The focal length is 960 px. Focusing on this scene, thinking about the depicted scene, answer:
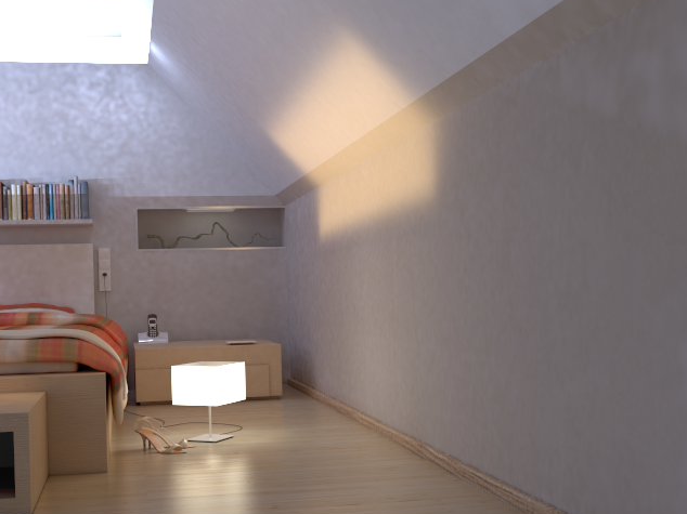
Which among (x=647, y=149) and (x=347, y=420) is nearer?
(x=647, y=149)

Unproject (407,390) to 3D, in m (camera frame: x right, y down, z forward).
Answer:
(0.26, 0.54, 3.85)

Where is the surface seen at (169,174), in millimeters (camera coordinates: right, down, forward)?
(-1181, -558, 6507)

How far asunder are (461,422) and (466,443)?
0.26 feet

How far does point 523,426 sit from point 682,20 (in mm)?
1236

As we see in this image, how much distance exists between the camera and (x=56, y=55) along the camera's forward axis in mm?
6372

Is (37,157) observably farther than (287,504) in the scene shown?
Yes

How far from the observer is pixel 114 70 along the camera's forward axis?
6452 millimetres

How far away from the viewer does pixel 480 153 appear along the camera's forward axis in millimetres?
3047

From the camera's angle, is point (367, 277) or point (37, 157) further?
point (37, 157)

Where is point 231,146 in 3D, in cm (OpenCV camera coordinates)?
(-76, -75, 651)

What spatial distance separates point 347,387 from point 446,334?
5.28 feet

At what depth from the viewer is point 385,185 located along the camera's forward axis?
414 centimetres

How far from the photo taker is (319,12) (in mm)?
3521

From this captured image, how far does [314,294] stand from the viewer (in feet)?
18.7

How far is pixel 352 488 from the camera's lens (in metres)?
3.06

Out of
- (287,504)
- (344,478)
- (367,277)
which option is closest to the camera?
(287,504)

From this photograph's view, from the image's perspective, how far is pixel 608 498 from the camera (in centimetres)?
227

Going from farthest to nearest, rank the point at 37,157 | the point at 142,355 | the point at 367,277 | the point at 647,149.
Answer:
the point at 37,157 → the point at 142,355 → the point at 367,277 → the point at 647,149

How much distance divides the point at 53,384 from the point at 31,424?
1.81 ft

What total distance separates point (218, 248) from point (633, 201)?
465 cm

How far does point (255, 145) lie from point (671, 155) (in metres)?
4.15

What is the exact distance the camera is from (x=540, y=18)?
96.9 inches
